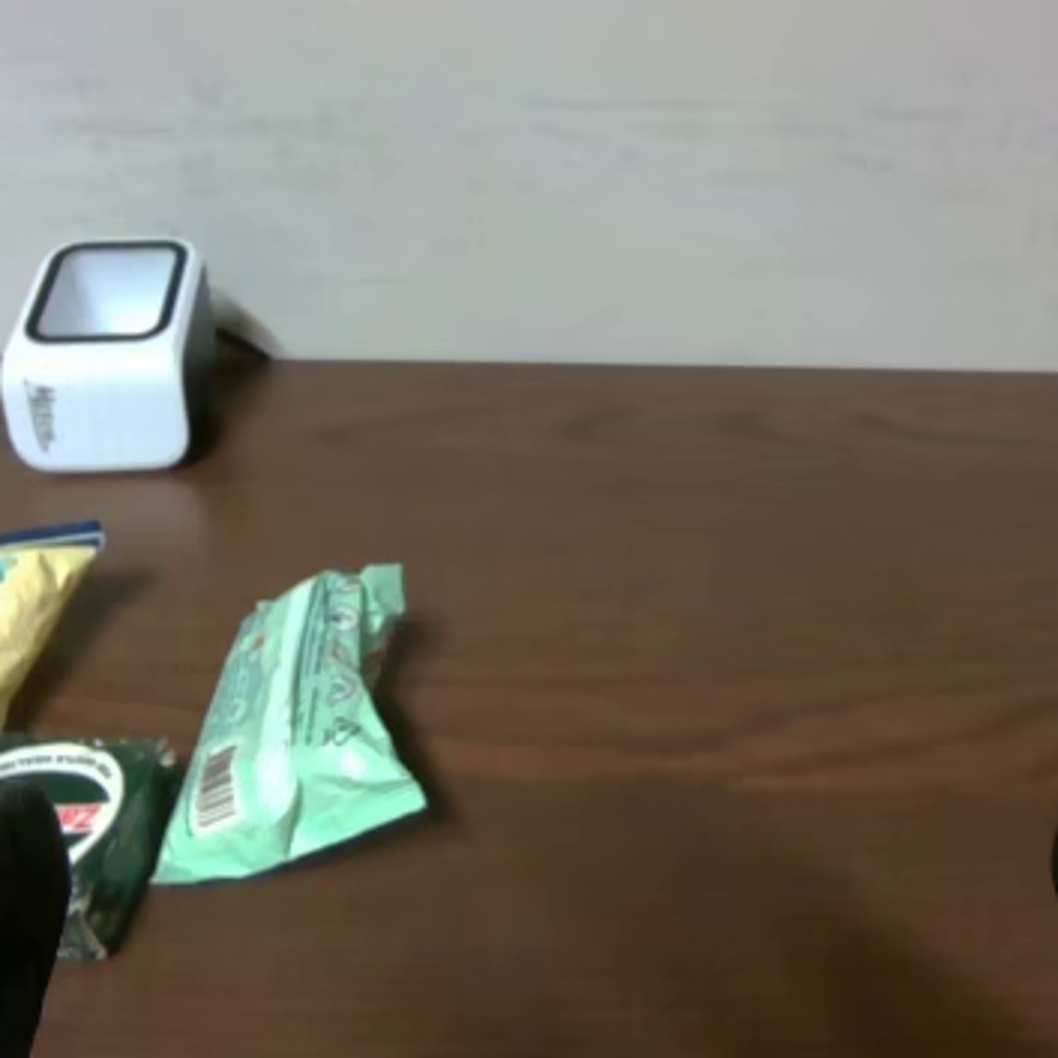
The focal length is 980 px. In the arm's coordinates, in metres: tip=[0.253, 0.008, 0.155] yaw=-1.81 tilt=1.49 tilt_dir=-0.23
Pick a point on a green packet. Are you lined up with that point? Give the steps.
Green packet: at (301, 783)
Where the gripper would land if lowered vertically: below the picture
Offset right in the picture ≈ -0.072 m
Offset up in the picture ≈ 0.139 m
Picture right, in the arm's axes = (cos(yaw), sin(yaw)) = (cos(-1.81), sin(-1.81)) = (-0.237, -0.972)
Picture up, in the arm's axes = (-sin(yaw), cos(yaw)) = (0.972, -0.237)
Move = offset right × picture right + offset up × picture up = -0.072 × (-0.237, -0.972) + 0.139 × (0.972, -0.237) = (0.152, 0.037) m
Target = tip + move = (0.253, 0.008) + (0.152, 0.037) = (0.405, 0.045) m
Length of the move = √(0.152² + 0.037²) = 0.156 m
Lined up (within 0.02 m)? 0.156 ≥ 0.02, so no
